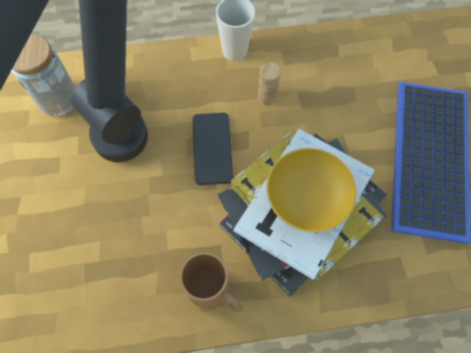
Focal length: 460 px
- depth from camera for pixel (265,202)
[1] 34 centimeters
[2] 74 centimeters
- [2] 74 centimeters
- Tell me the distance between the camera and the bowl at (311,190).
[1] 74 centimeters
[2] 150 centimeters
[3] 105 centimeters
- [1] 74 centimeters
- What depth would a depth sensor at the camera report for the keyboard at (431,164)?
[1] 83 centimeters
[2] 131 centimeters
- [1] 83 centimeters
